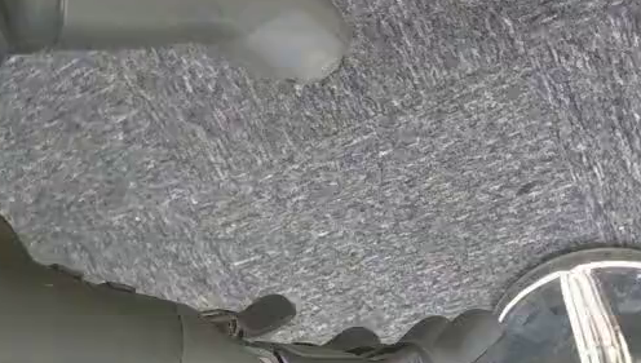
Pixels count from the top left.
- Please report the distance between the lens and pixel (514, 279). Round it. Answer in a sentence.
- In camera coordinates, pixel (514, 279) has a depth of 72 cm.
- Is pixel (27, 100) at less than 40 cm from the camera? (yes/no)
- No
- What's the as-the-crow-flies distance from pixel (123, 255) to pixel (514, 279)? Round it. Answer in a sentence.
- The distance separating pixel (123, 255) and pixel (514, 279) is roughly 59 cm.
